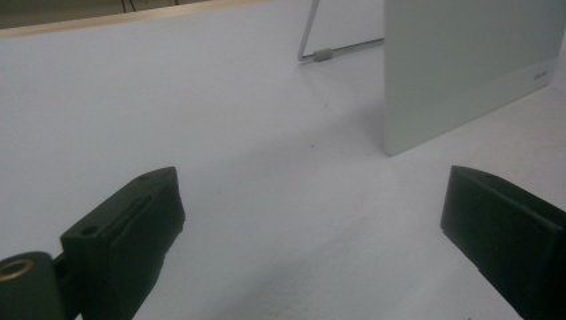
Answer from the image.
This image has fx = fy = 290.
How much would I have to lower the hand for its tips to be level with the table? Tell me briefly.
The tips are 5.3cm up.
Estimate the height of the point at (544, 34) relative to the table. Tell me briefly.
It's 4.8cm up.
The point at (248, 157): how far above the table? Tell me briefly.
Its height is 0.0cm.
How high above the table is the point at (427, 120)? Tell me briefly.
It's 1.6cm up.
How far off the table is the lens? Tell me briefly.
The camera is at 13.7cm.
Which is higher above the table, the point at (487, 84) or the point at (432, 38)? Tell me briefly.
It's the point at (432, 38).
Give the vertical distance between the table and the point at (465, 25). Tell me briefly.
Its height is 7.0cm.
